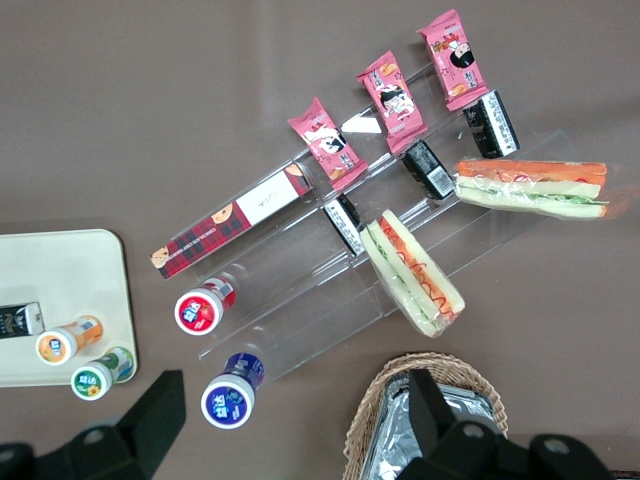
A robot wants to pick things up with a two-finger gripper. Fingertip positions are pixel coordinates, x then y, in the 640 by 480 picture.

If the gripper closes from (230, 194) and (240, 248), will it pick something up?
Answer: Yes

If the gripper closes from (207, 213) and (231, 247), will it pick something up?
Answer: Yes

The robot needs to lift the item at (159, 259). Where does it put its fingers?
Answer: [[221, 203], [244, 241]]

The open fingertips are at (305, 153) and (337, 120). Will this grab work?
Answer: Yes

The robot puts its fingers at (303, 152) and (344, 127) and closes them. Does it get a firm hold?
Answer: Yes

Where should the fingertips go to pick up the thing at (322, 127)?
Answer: [[308, 160], [346, 131]]

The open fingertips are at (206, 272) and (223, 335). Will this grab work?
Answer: Yes

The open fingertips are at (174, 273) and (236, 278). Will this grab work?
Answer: No

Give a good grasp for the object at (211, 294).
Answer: [[187, 283], [224, 328]]

